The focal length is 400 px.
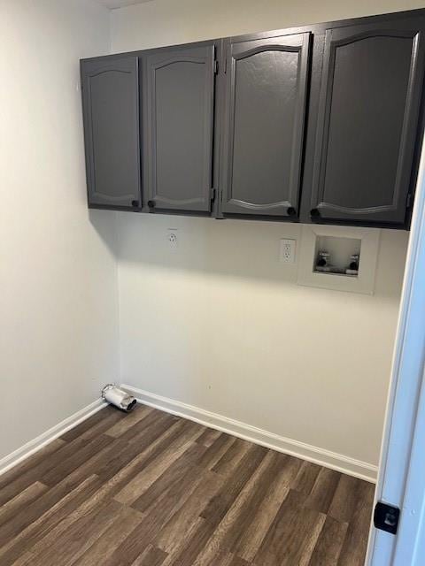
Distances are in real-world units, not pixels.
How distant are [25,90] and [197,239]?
1210 millimetres

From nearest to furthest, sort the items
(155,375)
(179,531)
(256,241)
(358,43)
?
1. (358,43)
2. (179,531)
3. (256,241)
4. (155,375)

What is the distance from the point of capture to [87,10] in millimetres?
2332

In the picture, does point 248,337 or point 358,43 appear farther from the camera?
point 248,337

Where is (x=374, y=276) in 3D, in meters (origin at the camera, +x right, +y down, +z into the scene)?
(0.82, -0.03, 2.05)

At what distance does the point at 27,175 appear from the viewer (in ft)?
7.07

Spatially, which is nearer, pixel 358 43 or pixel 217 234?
pixel 358 43

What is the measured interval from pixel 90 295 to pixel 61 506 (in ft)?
4.03

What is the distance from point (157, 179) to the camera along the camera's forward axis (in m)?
2.19

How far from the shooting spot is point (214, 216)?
2076 mm

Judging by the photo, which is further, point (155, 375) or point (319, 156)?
point (155, 375)

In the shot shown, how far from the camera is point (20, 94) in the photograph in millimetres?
2059

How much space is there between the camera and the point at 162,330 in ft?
9.09

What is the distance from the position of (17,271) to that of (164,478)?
1402mm

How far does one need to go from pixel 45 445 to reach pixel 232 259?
64.0 inches

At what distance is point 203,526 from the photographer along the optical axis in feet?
6.37

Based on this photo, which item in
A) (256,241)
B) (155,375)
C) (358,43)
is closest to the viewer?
(358,43)

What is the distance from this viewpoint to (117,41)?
8.23ft

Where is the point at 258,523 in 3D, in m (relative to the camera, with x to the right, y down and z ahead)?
(0.22, 1.18, 1.97)

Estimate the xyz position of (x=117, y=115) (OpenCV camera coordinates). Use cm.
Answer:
(-53, -94, 224)

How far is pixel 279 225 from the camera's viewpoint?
223 centimetres

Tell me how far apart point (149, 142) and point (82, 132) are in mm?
537

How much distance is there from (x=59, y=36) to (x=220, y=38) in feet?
2.98
